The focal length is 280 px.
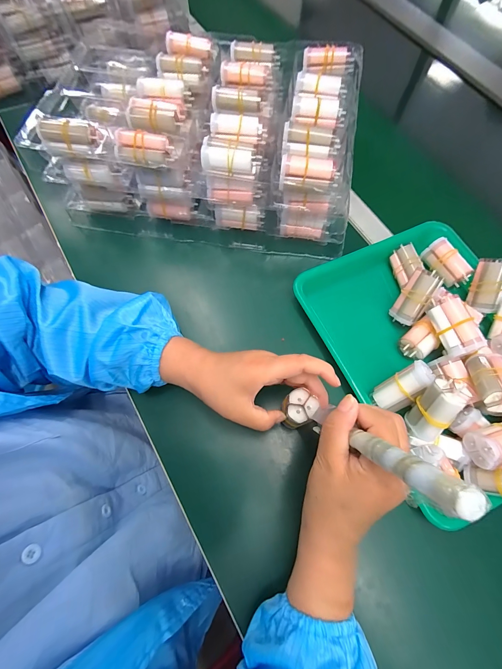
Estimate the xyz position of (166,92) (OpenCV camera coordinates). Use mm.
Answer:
(-112, -317, 422)

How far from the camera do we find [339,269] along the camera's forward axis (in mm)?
400

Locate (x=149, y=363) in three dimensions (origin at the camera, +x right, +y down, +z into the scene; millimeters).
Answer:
(-106, 33, 297)

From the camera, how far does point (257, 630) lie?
0.218 metres

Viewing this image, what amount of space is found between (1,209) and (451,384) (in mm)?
891

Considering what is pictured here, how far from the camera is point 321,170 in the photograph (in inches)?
14.13

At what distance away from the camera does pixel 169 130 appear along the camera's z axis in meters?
0.408

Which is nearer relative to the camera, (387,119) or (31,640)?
(31,640)

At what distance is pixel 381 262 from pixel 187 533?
447mm

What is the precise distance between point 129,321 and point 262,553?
11.10 inches

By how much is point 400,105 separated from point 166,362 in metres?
1.704

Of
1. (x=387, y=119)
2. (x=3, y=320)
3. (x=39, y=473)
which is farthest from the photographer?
(x=387, y=119)

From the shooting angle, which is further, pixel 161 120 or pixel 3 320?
pixel 161 120

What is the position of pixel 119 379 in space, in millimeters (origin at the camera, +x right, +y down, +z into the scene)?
(-148, 54, 320)

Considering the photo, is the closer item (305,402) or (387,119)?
(305,402)

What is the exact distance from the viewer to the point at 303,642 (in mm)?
184

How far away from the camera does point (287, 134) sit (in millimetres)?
385

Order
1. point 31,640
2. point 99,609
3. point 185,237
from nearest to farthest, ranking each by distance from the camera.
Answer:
point 31,640 → point 99,609 → point 185,237

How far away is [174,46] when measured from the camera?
47.3 centimetres

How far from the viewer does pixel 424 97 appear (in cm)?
138.3

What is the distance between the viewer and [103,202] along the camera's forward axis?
448 millimetres

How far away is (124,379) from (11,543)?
168 millimetres

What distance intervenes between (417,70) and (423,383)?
146.0 centimetres
